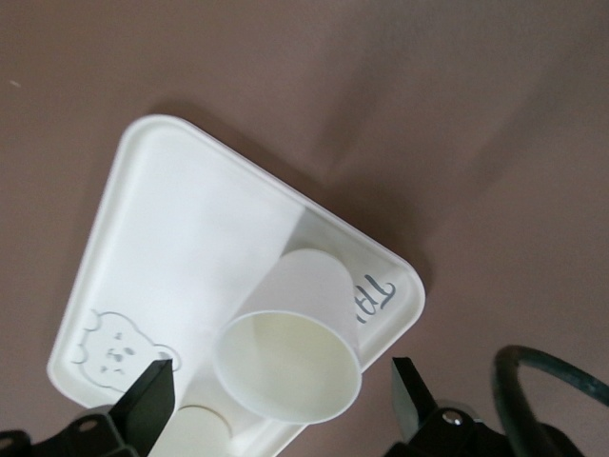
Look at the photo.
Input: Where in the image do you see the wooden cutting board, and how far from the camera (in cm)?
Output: Can't see any wooden cutting board
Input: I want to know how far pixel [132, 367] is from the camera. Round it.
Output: 34 cm
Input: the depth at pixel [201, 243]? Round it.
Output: 26 cm
